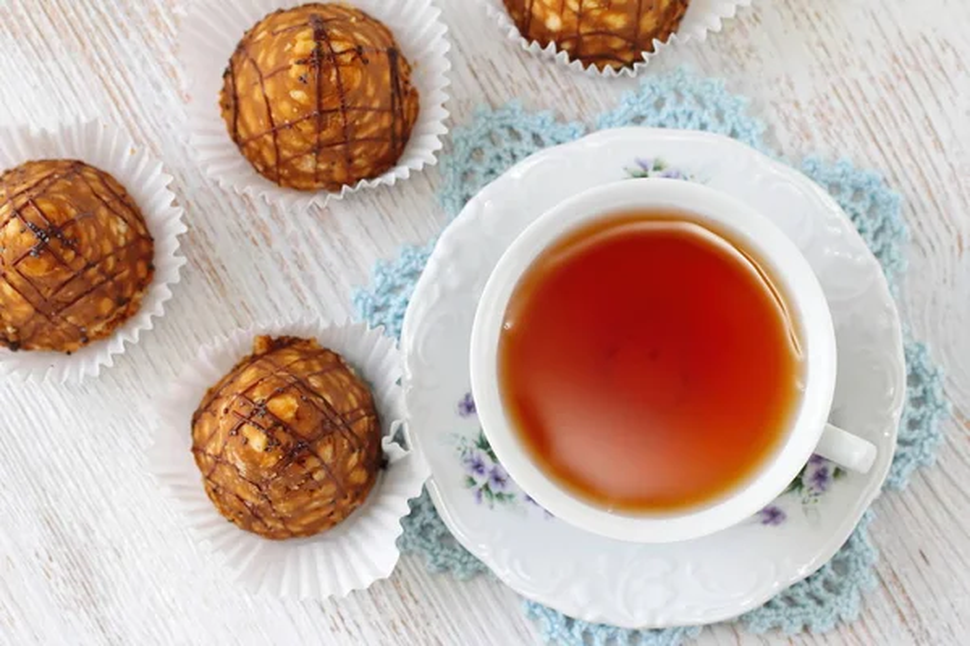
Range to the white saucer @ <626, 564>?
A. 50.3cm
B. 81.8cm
A. 50.3cm
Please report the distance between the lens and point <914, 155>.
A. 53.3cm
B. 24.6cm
A. 53.3cm
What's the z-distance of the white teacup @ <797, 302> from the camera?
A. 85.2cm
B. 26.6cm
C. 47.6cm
C. 47.6cm
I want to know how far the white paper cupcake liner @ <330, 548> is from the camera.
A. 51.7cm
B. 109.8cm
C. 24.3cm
A. 51.7cm
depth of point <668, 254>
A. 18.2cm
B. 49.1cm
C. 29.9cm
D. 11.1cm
B. 49.1cm
